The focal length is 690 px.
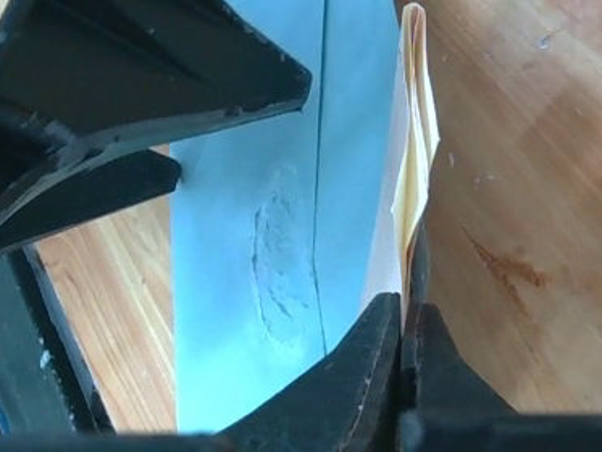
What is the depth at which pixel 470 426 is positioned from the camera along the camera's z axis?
3.3 cm

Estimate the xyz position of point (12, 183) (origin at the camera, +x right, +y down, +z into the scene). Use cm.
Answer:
(-5.7, -0.9, 15.2)

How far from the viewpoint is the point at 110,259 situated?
330 millimetres

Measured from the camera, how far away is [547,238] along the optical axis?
16.9 centimetres

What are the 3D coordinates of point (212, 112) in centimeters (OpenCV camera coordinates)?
(-2.2, -2.9, 18.6)

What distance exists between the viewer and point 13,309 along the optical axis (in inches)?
15.86

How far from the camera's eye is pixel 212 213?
27.2 centimetres

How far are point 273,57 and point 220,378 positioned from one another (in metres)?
0.125

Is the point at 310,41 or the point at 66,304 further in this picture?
the point at 66,304

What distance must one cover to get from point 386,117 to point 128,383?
181 mm

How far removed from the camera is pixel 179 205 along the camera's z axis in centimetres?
28.9

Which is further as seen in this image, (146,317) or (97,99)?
(146,317)

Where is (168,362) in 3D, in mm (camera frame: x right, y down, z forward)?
(-52, 56, 296)

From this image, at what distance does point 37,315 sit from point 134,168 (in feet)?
0.507

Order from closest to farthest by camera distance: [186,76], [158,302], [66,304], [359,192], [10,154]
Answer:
1. [10,154]
2. [186,76]
3. [359,192]
4. [158,302]
5. [66,304]

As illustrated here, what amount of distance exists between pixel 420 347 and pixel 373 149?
0.364 feet

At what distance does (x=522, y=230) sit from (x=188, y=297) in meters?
0.151

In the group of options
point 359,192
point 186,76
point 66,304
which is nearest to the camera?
point 186,76

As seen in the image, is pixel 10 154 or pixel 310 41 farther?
pixel 310 41

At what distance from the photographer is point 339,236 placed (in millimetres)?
223

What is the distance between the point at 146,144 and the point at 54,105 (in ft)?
0.083

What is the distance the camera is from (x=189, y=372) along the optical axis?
284 mm

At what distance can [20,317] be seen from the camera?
39.9 centimetres
